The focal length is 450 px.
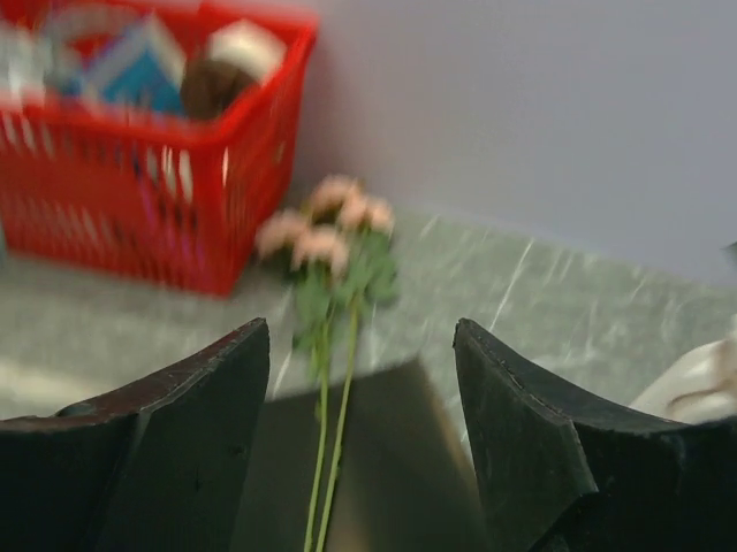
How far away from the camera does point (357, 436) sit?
0.439 metres

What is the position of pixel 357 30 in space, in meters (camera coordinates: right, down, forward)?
(-0.025, -0.305, 0.563)

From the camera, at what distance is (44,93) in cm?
41.4

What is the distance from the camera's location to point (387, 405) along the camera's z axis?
466mm

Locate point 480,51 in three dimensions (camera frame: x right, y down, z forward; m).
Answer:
(0.125, -0.269, 0.544)

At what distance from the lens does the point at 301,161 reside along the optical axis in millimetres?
721

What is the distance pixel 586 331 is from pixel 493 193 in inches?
9.38

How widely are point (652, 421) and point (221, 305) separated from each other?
0.512m

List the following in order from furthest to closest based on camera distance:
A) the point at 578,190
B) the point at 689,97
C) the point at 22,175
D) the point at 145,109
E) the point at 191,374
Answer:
the point at 578,190 → the point at 689,97 → the point at 145,109 → the point at 22,175 → the point at 191,374

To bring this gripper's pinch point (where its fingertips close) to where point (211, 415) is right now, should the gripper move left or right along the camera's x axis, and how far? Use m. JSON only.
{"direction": "left", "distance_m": 0.031}

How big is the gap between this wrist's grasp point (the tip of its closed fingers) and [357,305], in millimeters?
393

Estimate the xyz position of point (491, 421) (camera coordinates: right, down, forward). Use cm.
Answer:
(2.6, 3.4, 10.2)

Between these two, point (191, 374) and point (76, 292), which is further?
point (76, 292)

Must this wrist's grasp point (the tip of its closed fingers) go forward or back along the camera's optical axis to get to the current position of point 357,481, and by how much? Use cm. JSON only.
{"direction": "forward", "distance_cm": 25.9}

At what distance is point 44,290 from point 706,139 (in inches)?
31.59

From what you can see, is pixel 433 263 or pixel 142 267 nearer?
pixel 142 267

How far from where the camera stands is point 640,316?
1.980ft

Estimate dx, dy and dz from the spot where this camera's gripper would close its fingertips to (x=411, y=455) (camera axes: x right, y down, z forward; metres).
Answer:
(0.038, 0.156, 0.282)

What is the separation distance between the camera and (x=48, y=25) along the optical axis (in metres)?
0.499

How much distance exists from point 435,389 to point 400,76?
0.398m

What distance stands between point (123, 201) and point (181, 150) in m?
0.114

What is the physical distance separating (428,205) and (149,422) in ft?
2.204

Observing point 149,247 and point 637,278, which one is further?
point 637,278

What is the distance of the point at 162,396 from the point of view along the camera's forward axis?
8.3 centimetres

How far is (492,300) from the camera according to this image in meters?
0.589

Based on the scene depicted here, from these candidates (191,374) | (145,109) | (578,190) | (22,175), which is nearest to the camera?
(191,374)

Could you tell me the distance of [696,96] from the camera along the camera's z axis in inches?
20.34
